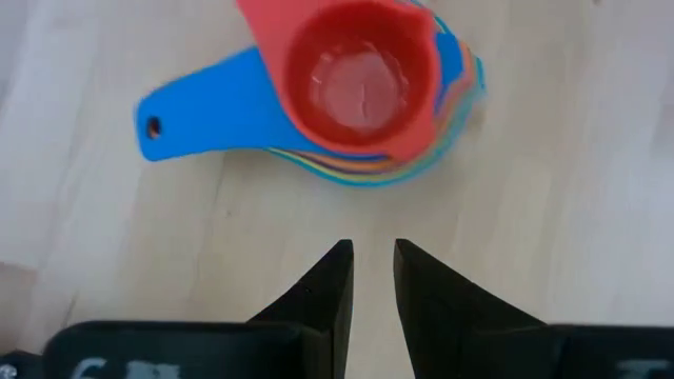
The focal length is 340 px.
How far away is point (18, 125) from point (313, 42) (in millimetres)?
198

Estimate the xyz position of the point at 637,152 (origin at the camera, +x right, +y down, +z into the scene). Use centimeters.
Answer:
(17.0, -2.4, 19.3)

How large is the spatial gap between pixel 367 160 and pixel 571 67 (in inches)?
5.75

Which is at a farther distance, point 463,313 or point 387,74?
point 387,74

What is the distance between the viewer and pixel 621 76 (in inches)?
7.62

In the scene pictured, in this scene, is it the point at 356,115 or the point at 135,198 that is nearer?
the point at 356,115

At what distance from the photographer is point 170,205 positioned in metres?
0.202

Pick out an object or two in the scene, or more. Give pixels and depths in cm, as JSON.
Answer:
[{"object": "red cup", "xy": [363, 79], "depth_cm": 14.8}, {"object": "dark blue handle", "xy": [200, 111], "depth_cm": 14.1}]

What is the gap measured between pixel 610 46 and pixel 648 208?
3.76 inches

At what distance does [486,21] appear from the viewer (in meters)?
0.197

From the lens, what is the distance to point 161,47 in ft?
0.668

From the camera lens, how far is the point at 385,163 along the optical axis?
0.142 metres

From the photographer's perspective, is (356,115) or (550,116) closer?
(356,115)

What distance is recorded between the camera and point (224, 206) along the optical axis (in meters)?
0.201

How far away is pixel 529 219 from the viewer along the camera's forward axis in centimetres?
19.4

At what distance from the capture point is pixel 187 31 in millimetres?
203

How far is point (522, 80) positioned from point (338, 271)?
0.581 ft

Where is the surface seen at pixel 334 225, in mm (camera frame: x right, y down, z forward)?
(-3, 19, 198)
